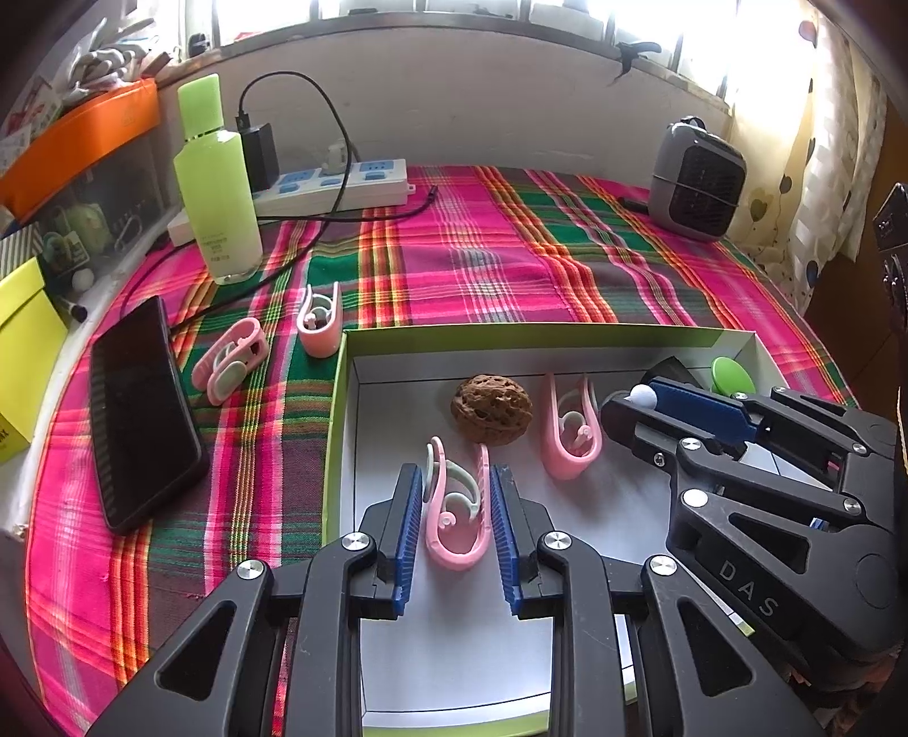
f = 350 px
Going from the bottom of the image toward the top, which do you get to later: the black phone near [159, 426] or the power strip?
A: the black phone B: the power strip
B: the power strip
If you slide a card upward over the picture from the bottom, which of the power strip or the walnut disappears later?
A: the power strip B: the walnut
A: the power strip
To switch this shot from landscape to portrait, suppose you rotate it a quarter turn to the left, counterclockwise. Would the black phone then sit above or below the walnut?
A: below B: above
A: below
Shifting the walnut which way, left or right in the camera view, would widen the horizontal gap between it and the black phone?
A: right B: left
A: right
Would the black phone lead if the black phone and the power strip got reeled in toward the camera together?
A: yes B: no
A: yes
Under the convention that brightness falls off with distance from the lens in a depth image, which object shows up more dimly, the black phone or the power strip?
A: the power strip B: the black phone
A: the power strip
